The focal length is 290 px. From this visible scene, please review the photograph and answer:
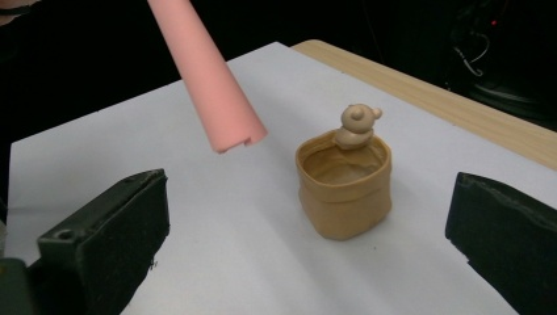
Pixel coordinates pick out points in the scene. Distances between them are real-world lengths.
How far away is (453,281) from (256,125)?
8.08 inches

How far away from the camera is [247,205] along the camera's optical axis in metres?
0.304

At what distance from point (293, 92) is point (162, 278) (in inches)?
12.55

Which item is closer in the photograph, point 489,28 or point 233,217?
point 233,217

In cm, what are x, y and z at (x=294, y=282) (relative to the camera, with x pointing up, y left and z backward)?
(-10.6, -1.4, -23.9)

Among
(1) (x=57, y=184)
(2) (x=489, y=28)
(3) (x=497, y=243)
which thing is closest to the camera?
(3) (x=497, y=243)

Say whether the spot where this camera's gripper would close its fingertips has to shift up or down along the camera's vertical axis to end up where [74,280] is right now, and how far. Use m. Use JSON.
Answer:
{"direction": "down", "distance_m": 0.017}

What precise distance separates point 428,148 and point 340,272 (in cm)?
18.6

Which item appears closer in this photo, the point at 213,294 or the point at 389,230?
the point at 213,294

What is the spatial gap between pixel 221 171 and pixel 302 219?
0.121 m

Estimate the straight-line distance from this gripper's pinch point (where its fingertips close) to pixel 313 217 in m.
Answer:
0.149

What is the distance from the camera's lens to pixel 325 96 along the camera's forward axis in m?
0.436

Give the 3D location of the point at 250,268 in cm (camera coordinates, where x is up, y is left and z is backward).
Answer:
(-9.9, 2.5, -25.4)

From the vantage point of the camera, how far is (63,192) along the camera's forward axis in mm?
353

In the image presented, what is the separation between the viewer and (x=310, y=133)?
37.9 centimetres

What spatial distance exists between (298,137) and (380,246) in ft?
0.570

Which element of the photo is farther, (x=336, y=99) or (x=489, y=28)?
(x=489, y=28)

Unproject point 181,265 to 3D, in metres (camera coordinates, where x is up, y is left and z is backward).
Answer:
(-0.101, 0.089, -0.263)

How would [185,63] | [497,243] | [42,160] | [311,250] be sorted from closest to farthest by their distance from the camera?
[497,243] → [185,63] → [311,250] → [42,160]

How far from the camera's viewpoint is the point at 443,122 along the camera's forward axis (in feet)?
1.178

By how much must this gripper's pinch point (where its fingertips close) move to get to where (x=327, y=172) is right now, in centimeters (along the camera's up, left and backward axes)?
(-0.8, -3.9, -16.1)

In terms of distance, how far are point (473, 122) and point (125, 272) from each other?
0.437 m

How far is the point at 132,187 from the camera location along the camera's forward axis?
0.077 meters

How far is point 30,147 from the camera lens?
429mm

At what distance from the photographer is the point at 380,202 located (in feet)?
0.784

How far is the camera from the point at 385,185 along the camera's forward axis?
9.04 inches

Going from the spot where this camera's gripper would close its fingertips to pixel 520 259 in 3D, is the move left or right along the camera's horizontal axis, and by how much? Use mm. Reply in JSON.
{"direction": "right", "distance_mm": 46}
